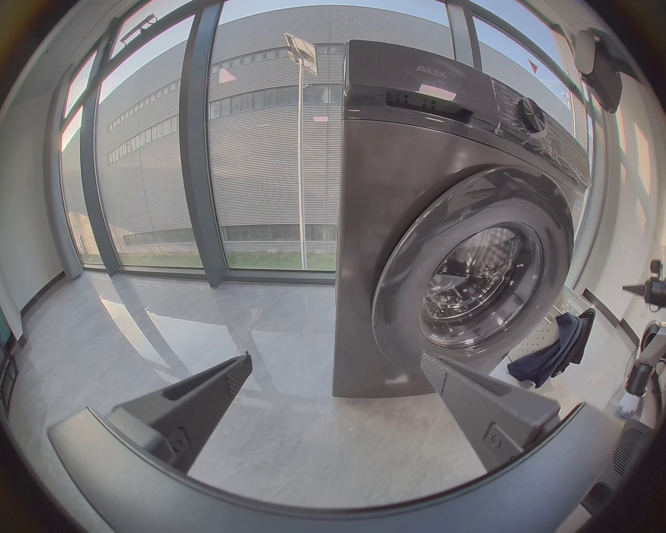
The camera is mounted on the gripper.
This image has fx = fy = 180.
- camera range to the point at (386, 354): 329 millimeters
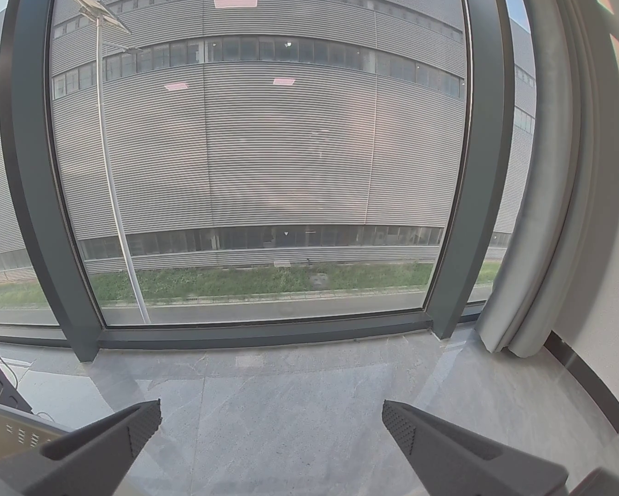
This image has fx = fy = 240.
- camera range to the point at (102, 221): 605 millimeters
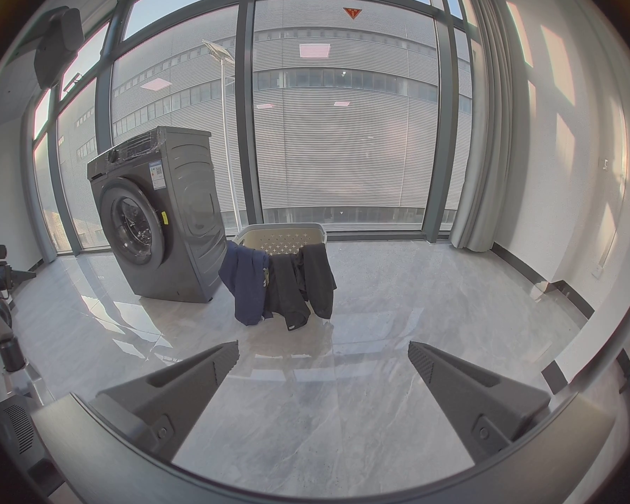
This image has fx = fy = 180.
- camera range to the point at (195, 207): 748 millimeters
